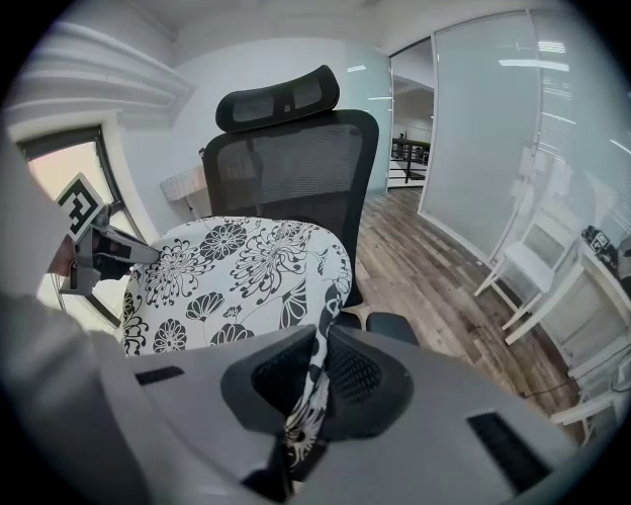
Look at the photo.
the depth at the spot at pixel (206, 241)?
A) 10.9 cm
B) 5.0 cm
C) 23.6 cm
C
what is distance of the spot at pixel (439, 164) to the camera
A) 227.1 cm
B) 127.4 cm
B
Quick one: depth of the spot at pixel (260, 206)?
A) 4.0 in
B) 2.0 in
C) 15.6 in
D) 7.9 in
C
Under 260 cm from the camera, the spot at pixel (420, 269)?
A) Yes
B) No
A
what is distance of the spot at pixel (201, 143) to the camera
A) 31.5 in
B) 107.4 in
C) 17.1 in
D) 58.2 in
D
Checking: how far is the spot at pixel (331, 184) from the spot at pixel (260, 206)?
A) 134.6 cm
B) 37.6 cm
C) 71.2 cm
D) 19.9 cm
D
